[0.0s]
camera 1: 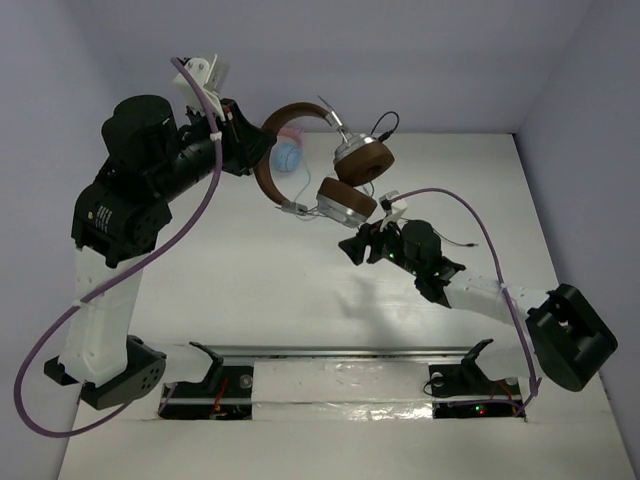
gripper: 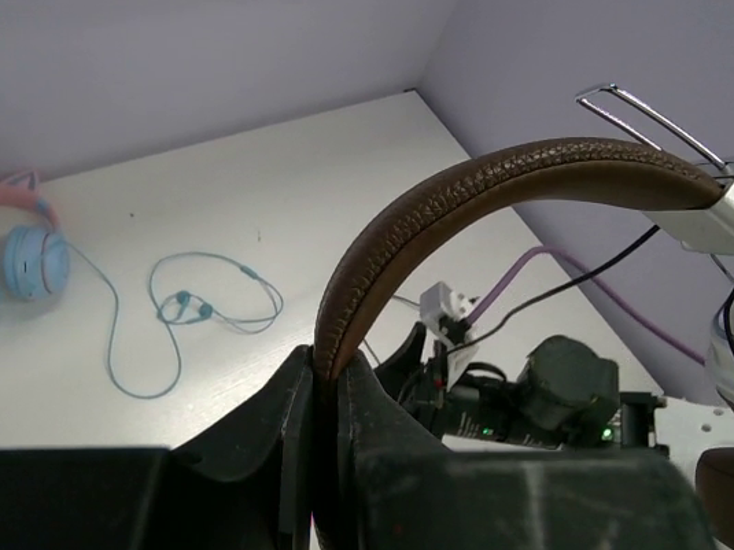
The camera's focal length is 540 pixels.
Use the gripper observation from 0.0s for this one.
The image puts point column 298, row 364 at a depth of 12.3 cm.
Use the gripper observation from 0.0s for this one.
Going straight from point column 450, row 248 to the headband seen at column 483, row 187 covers 76.0 cm.
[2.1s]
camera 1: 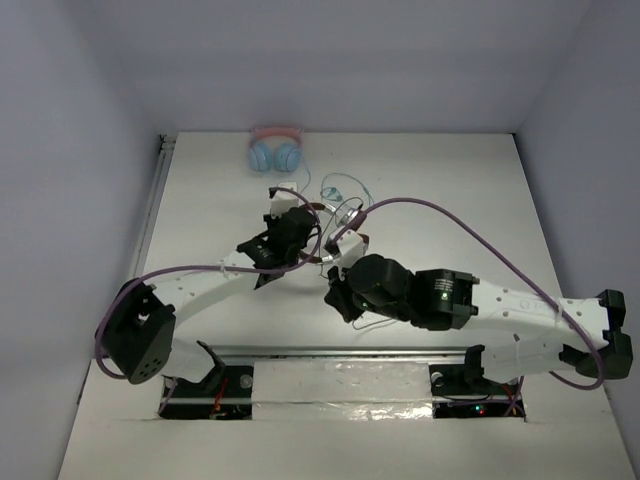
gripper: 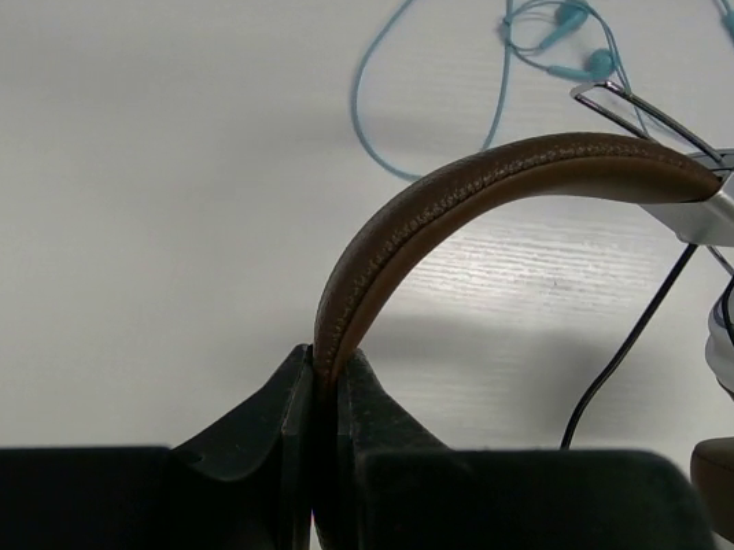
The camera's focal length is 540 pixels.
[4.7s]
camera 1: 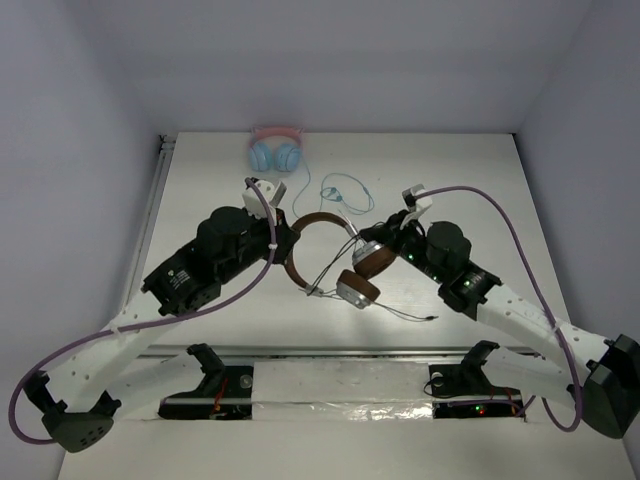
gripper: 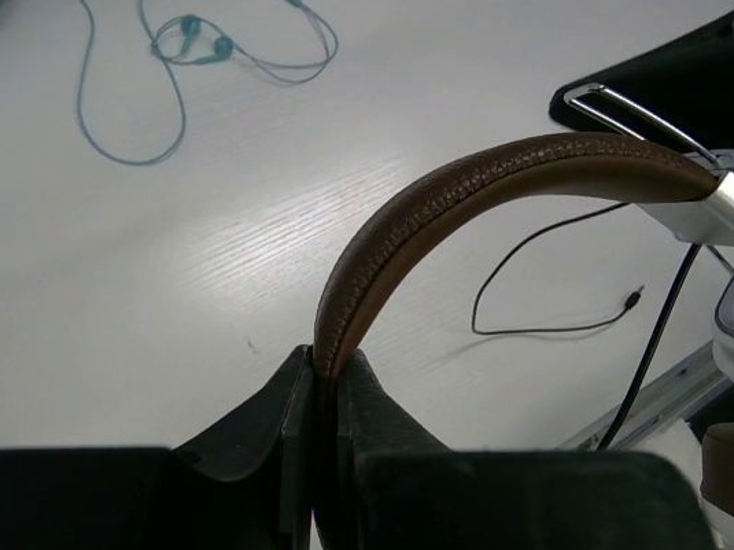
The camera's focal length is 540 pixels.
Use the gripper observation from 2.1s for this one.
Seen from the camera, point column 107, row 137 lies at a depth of 28.4 cm.
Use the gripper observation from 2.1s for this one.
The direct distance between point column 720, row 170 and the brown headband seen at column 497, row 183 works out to 5.9 cm.
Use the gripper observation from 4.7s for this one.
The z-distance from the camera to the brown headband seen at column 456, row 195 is 12.1 cm.
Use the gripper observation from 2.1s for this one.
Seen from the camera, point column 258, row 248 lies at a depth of 27.6 cm.
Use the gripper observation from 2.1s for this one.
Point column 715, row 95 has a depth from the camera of 30.7 cm.
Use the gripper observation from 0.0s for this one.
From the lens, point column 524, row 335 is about 83.0 cm away.
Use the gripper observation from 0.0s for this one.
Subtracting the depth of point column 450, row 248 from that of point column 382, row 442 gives -79.3 cm.
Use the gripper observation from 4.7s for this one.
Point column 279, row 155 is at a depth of 45.3 cm.
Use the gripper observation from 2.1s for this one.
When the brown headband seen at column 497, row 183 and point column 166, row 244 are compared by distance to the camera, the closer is the brown headband seen at column 497, row 183.
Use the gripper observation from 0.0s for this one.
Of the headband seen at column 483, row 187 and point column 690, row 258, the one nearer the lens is the headband seen at column 483, row 187.
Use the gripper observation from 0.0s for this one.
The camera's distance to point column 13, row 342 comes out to 58.6 cm.
